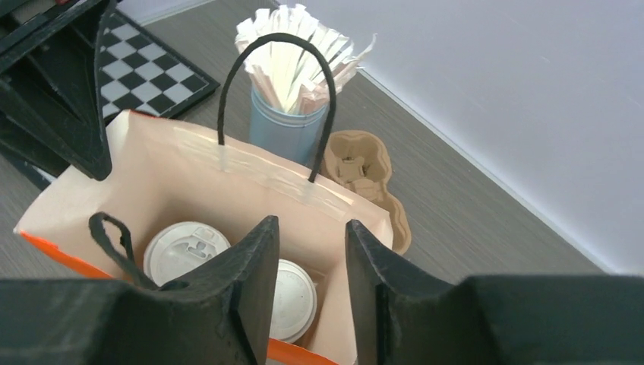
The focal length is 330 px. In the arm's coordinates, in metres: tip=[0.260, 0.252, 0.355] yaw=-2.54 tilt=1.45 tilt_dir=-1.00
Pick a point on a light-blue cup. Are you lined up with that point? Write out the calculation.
Light-blue cup: pixel (282, 132)
Going straight down, the gripper lands at: (262, 338)
Gap right in the image ≈ -0.002 m
Gap up in the image ≈ 0.239 m
Image right, in the arm's axes = (cos(yaw), sin(yaw)) = (cos(-2.54), sin(-2.54)) = (-0.824, -0.566)
Image up, in the arm's axes = (-sin(yaw), cos(yaw)) = (0.566, -0.824)
Move = gap right · image right + gap up · image up = -0.002 · (-0.824, -0.566) + 0.239 · (0.566, -0.824) = (0.137, -0.196) m
New position = tip + move = (0.260, 0.252) + (0.137, -0.196) = (0.397, 0.056) m
Distance to move = √(0.137² + (-0.196)²) = 0.239 m
Lined up (within 0.02 m)? 0.239 ≥ 0.02, so no
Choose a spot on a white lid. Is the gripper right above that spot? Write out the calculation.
White lid: pixel (188, 242)
Going straight down, the gripper lands at: (262, 338)
Gap right in the image ≈ -0.092 m
Gap up in the image ≈ 0.071 m
Image right, in the arm's axes = (cos(yaw), sin(yaw)) = (cos(-2.54), sin(-2.54)) = (-0.824, -0.566)
Image up, in the arm's axes = (-sin(yaw), cos(yaw)) = (0.566, -0.824)
Move = gap right · image right + gap up · image up = -0.092 · (-0.824, -0.566) + 0.071 · (0.566, -0.824) = (0.116, -0.006) m
New position = tip + move = (0.260, 0.252) + (0.116, -0.006) = (0.376, 0.246) m
Distance to move = √(0.116² + (-0.006)²) = 0.116 m
Lined up (within 0.02 m)? 0.116 ≥ 0.02, so no
